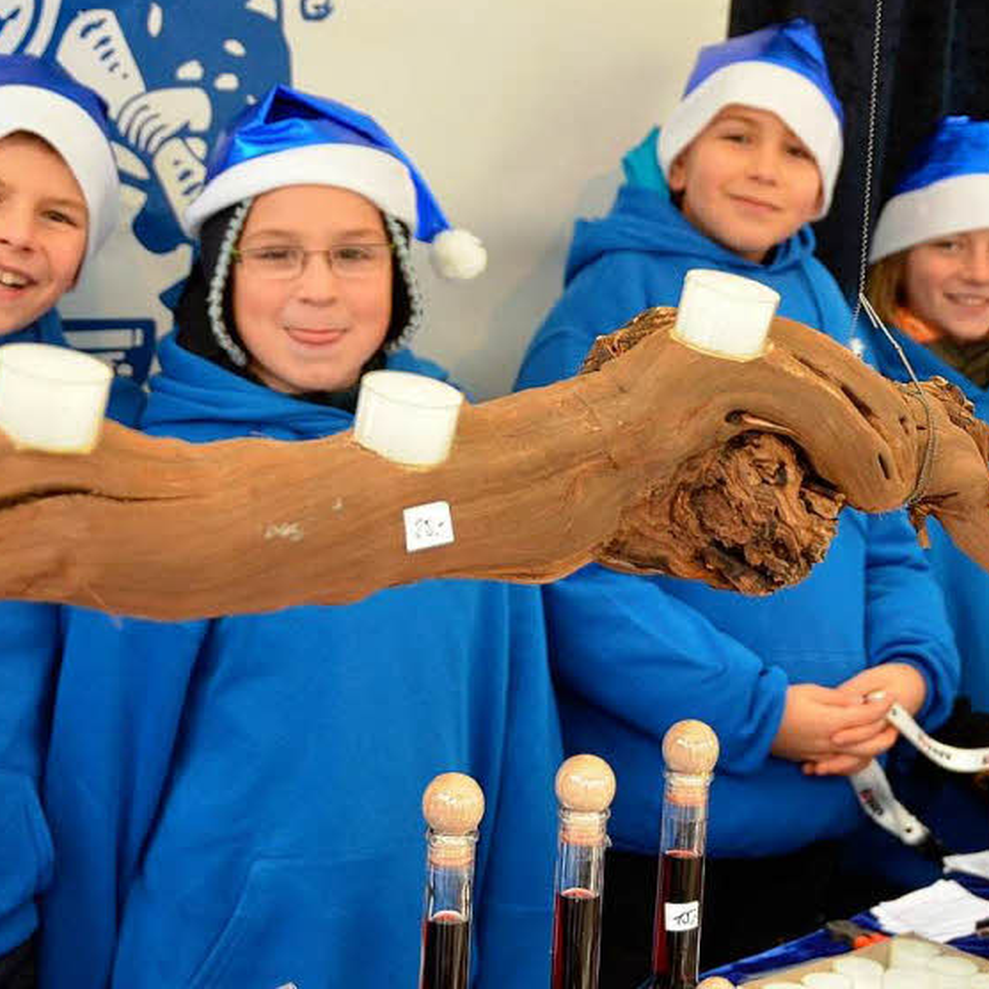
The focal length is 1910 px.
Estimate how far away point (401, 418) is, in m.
0.83
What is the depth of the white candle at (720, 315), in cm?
94.2
